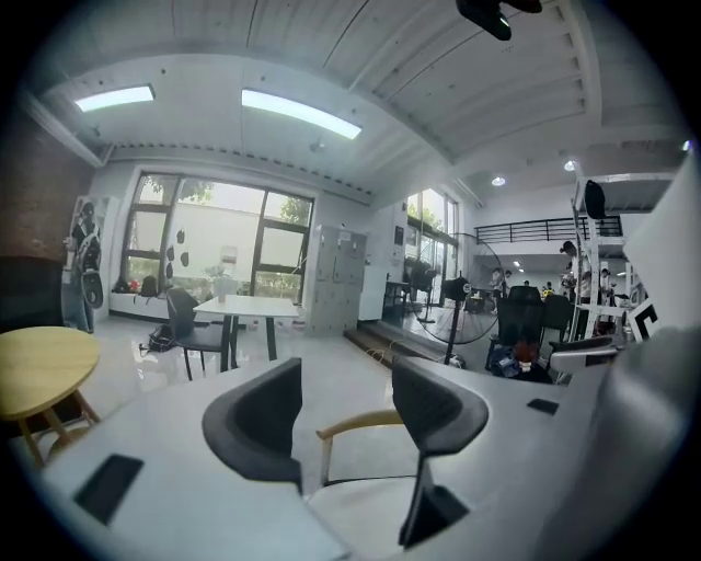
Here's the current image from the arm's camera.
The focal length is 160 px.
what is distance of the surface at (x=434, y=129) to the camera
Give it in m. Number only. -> 1.58
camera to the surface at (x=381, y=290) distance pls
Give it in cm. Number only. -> 341
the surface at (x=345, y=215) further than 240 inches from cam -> No.
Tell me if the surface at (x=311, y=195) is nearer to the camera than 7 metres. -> Yes.
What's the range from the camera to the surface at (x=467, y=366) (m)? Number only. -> 1.62
